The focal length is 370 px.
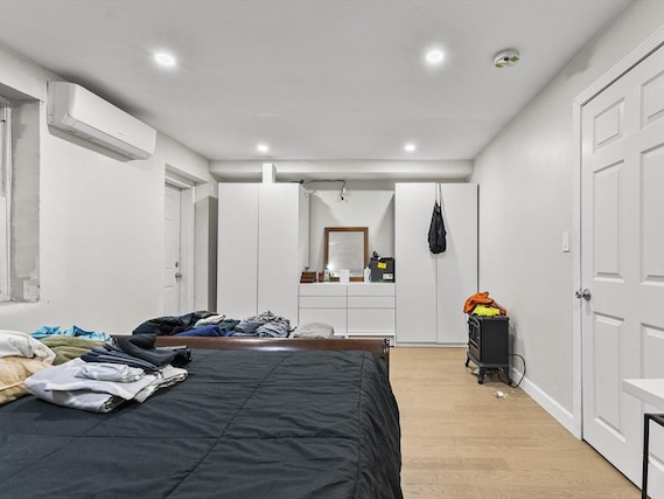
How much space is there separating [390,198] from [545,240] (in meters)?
2.74

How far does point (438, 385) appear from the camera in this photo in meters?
3.30

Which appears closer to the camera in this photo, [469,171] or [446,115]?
[446,115]

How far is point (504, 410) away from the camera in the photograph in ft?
9.04

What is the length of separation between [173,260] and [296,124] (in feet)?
7.67

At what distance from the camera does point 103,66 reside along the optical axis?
2434 millimetres

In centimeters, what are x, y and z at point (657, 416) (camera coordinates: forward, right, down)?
(128, 111, 57)

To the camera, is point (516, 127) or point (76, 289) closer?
point (76, 289)

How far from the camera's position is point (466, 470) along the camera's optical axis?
197 centimetres

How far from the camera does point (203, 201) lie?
488 centimetres

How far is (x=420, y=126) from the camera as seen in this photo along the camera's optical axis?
3609 millimetres

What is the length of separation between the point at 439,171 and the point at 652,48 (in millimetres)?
3174

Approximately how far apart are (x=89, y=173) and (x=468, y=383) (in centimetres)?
363

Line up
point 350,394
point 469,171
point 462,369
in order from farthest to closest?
point 469,171, point 462,369, point 350,394

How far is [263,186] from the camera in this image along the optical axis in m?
4.75

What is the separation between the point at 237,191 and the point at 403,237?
2.24m

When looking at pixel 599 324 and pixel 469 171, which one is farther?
pixel 469 171

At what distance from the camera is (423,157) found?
185 inches

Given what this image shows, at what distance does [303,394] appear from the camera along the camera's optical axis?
48.2 inches

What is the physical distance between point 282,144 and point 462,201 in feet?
7.72

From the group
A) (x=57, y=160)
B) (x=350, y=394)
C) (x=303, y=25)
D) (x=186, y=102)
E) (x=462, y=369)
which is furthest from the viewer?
(x=462, y=369)

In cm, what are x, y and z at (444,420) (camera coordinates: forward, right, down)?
(258, 78, 119)

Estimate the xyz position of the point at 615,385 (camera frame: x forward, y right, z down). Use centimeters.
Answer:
(200, 151, 72)
